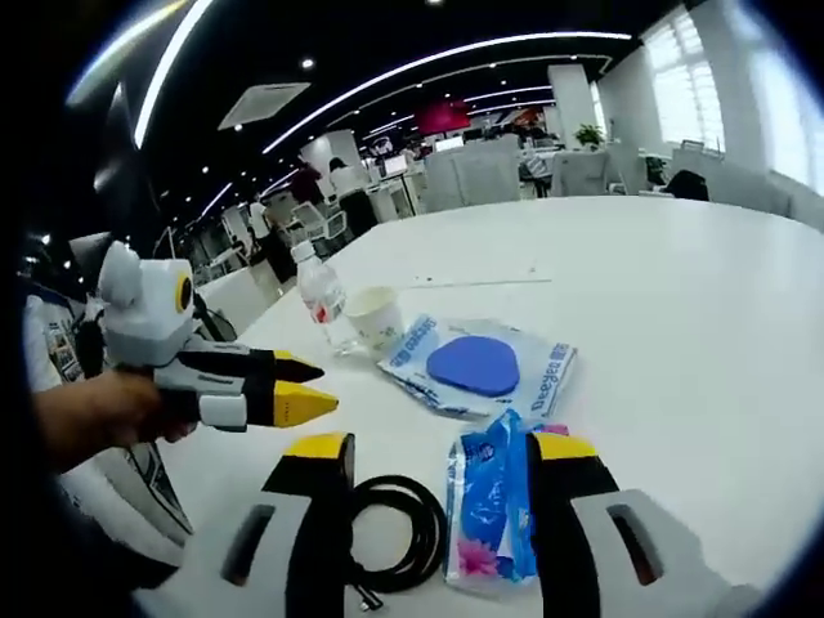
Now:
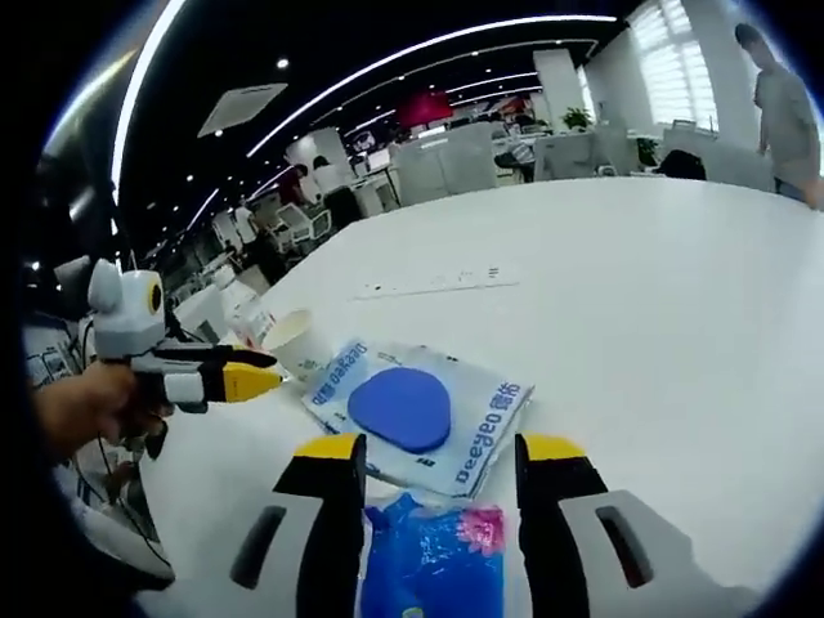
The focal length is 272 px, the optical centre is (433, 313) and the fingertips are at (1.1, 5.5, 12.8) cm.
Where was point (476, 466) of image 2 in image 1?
[548, 396]
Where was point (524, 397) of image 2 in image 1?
[572, 354]
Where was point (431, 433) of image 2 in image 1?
[506, 380]
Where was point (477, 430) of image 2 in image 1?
[543, 373]
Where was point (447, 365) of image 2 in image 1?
[511, 334]
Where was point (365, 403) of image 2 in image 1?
[443, 363]
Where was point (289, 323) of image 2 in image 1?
[370, 297]
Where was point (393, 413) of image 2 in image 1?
[470, 369]
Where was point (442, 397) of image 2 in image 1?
[510, 355]
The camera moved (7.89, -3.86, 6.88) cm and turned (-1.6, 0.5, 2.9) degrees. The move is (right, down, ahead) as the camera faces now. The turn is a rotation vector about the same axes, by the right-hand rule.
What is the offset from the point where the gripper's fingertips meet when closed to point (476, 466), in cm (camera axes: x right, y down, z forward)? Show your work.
Same point in image 1: (548, 396)
Lens distortion: too large to triangulate
Depth ~ 16.1 cm
Right of the camera ~ 2.8 cm
Down from the camera ~ 10.4 cm
Offset = (right, down, depth) - fingertips = (2.8, 10.4, 16.1) - (1.1, 5.5, 12.8) = (1.7, 4.9, 3.3) cm
Between the fingers? no
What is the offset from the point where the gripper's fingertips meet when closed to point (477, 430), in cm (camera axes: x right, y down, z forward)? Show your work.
Same point in image 1: (543, 373)
Lens distortion: small
Corrected for the turn = (543, 373) rotated by (1.6, -0.5, -2.9) degrees = (542, 359)
Parallax in y = 359 - 430 = -71 px
Pixels from centre = 359 - 313 = 46 px
Depth = (focal length * move down - pixels from centre * move ahead) / parallax = (272 * (-3.86) - 46 * 6.88) / (-71) = (-1049.92 - 316.48) / (-71) = -1366.4 / (-71) = 19.2 cm
Right of the camera ~ 3.3 cm
Down from the camera ~ 9.0 cm
Offset = (right, down, depth) - fingertips = (3.3, 9.0, 19.2) - (1.1, 5.5, 12.8) = (2.2, 3.5, 6.4) cm
Between the fingers? no
